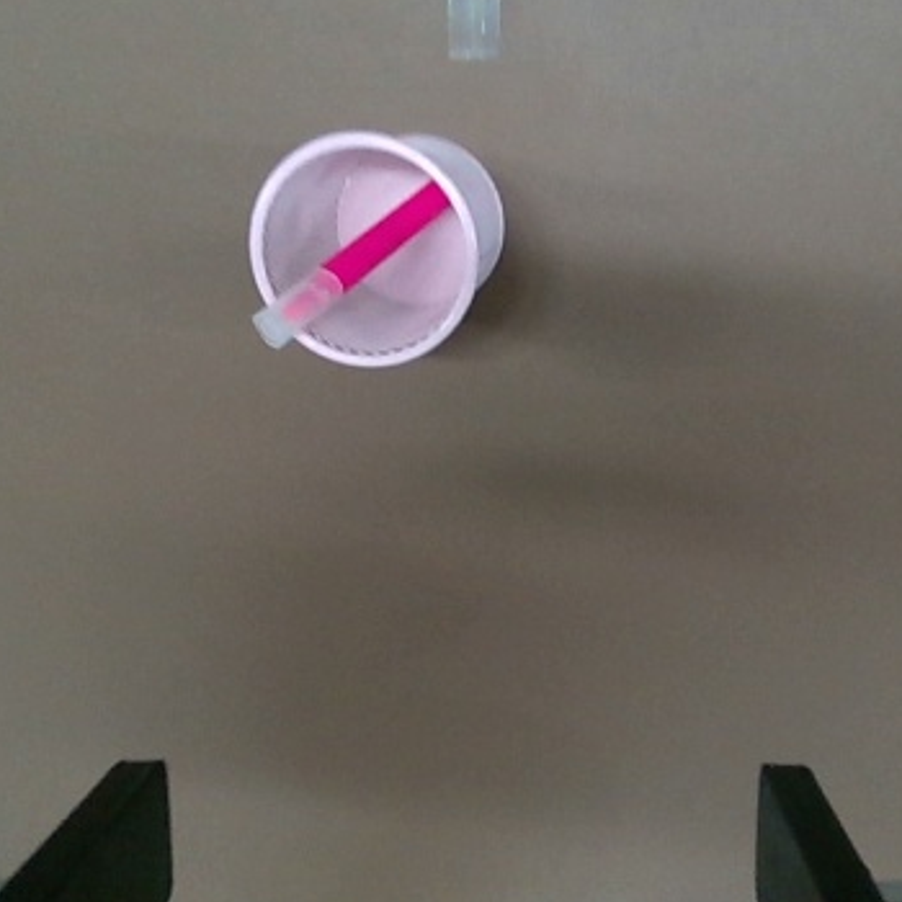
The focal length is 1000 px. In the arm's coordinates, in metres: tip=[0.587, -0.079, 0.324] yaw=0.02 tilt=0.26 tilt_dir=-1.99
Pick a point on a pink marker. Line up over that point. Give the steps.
Pink marker: pixel (279, 320)
Spot straight below the gripper: (585, 318)
Offset right in the picture ≈ -0.110 m
Offset up in the picture ≈ 0.023 m
Picture right, in the arm's axes = (cos(yaw), sin(yaw)) = (cos(0.02), sin(0.02)) = (1.000, 0.020)
Picture up, in the arm's axes = (-sin(yaw), cos(yaw)) = (-0.020, 1.000)
Move = offset right × picture right + offset up × picture up = -0.110 × (1.000, 0.020) + 0.023 × (-0.020, 1.000) = (-0.110, 0.021) m
Target = tip + move = (0.587, -0.079) + (-0.110, 0.021) = (0.477, -0.058) m
Length of the move = √((-0.110)² + 0.021²) = 0.112 m
Lined up before the move (within 0.02 m)? 0.112 ≥ 0.02, so no
